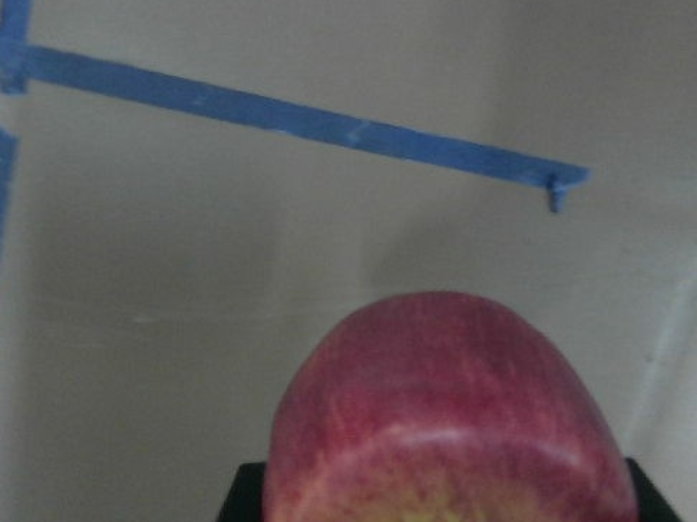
Q1. What's the camera depth reading for the surface at 641,349 in meters? Round it.
A1. about 0.24 m

Q2. Quick check: how far is the surface at 571,425 from the surface at 641,349 in meters? Round it.
A2. about 0.13 m

Q3. Can you tell how far the surface at 554,43 is from the camera in meters? Round it.
A3. about 0.21 m

Q4. Straight-line distance, the surface at 445,240 to the surface at 554,43 in meters? Round it.
A4. about 0.07 m

Q5. How much farther than the surface at 571,425 is the surface at 456,146 from the camera in meters? Round it.
A5. about 0.09 m

Q6. How far away from the viewer does the surface at 330,222 sit in meters? Round it.
A6. about 0.22 m

Q7. How far away does the surface at 66,60 sit from the point where this was shot in meters? Round it.
A7. about 0.20 m

